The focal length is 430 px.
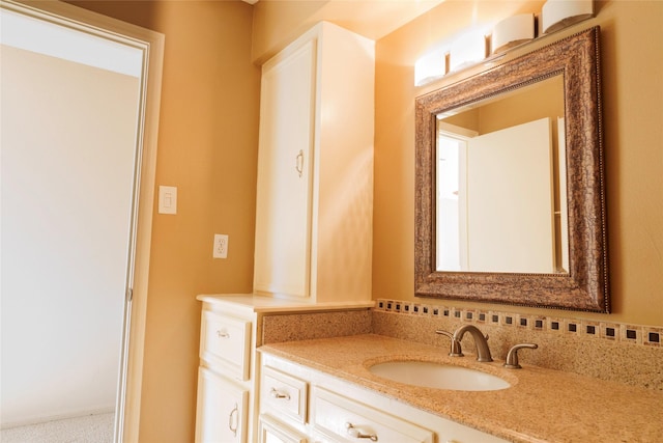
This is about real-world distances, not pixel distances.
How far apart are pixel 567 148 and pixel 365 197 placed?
0.88 metres

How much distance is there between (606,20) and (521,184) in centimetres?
52

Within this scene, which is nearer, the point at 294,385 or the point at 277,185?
the point at 294,385

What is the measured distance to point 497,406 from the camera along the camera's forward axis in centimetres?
92

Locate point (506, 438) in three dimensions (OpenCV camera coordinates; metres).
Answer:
(0.33, 0.40, 0.80)

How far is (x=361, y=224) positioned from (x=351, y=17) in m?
0.90

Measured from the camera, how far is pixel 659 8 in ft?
3.74

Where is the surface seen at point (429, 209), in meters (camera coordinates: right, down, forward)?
(0.39, -0.05, 1.70)

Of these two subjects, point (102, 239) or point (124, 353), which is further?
point (102, 239)

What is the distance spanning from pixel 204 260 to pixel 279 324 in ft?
2.14

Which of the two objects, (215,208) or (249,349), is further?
(215,208)

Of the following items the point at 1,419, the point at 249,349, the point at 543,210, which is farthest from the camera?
the point at 1,419

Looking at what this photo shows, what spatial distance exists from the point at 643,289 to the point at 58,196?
339 centimetres

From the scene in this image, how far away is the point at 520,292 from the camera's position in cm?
138

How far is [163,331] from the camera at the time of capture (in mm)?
1969

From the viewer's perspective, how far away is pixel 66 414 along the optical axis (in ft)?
9.71

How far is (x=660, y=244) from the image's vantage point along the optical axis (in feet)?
3.61

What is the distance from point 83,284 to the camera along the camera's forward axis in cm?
311

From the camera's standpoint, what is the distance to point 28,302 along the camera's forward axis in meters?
2.92

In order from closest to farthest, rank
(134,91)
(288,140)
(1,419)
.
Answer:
1. (288,140)
2. (1,419)
3. (134,91)

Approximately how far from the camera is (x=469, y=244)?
5.13 feet

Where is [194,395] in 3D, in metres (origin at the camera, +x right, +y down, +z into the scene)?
(-0.65, 0.82, 2.02)

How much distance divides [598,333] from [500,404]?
46cm
